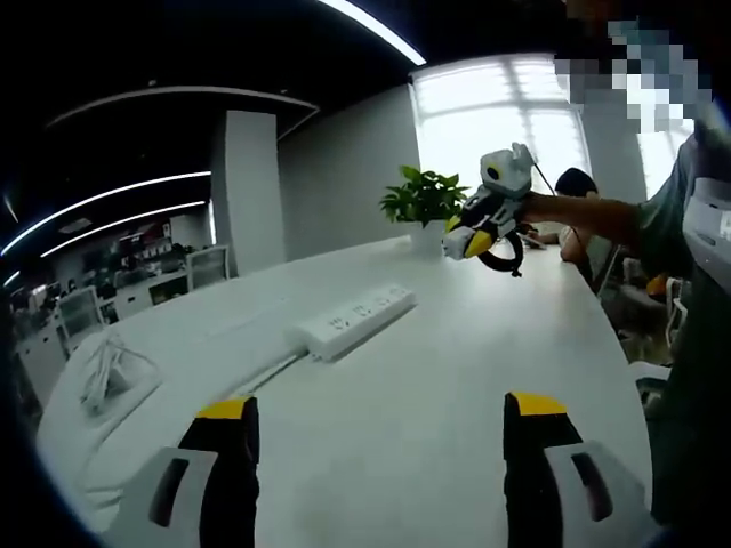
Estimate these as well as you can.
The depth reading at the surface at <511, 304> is 0.4 metres.
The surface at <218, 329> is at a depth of 0.4 metres.
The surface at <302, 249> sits 3.5 metres from the camera.
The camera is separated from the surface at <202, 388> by 0.2 metres.
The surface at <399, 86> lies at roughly 2.1 metres from the camera.
